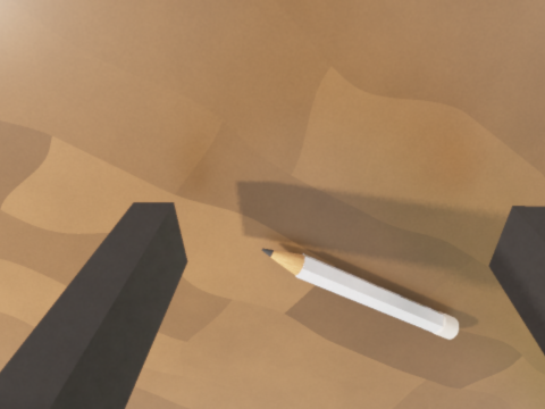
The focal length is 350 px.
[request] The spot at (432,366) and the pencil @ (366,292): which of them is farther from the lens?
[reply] The spot at (432,366)
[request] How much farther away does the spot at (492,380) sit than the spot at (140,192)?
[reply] Approximately 5.4 cm
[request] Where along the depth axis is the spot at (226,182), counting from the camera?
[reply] Approximately 12.4 cm
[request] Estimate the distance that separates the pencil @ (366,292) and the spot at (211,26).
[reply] Approximately 10.9 cm
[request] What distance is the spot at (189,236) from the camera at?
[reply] Approximately 13.9 cm
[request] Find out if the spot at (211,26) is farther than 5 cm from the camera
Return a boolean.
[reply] True
